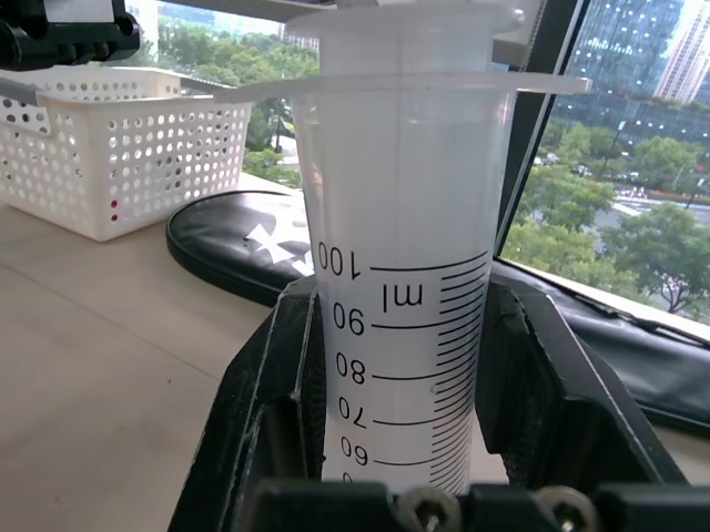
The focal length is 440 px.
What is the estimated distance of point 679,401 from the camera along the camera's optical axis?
277 mm

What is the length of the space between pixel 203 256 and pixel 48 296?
4.43 inches

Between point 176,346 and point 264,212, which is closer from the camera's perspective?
point 176,346

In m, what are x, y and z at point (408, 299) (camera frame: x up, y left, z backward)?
(-0.006, -0.010, -0.072)

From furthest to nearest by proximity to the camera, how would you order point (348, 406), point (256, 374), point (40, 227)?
1. point (40, 227)
2. point (348, 406)
3. point (256, 374)

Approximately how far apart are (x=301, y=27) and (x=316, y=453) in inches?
2.66

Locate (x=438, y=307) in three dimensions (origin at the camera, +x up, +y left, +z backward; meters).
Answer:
(-0.007, -0.015, -0.073)

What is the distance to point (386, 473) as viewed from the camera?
8.7 centimetres

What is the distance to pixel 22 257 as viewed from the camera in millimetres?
351

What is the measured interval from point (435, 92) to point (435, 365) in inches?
1.78

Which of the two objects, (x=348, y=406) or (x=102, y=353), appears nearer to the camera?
(x=348, y=406)

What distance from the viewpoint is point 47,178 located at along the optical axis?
38.6 centimetres

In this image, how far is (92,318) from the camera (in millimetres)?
298

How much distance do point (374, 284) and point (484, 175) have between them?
0.083ft

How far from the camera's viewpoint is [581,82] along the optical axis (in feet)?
0.234

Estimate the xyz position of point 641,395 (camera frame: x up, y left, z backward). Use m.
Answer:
(-0.084, -0.190, -0.278)

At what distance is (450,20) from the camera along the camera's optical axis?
6.3cm

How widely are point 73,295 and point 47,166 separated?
0.457ft

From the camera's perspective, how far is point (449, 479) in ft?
0.296

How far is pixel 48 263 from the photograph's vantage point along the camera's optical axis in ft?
1.146

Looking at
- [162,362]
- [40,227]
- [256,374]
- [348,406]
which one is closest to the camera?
[256,374]

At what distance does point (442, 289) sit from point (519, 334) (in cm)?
1.4

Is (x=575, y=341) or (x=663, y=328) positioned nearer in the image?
(x=575, y=341)
